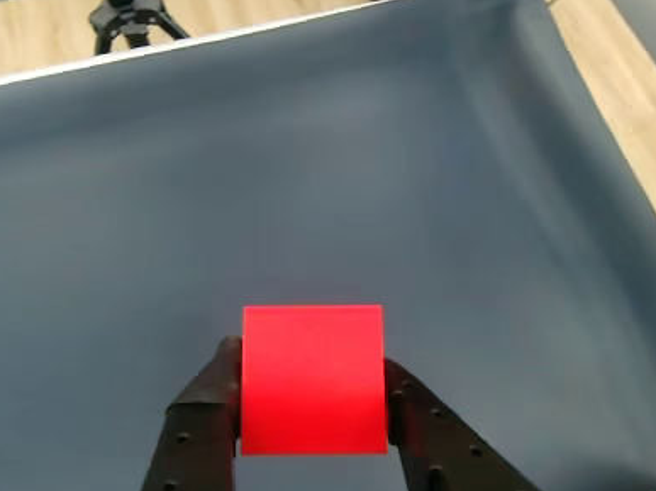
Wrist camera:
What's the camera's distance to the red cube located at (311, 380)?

11.4 cm

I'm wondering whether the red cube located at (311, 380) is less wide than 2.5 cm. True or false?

false

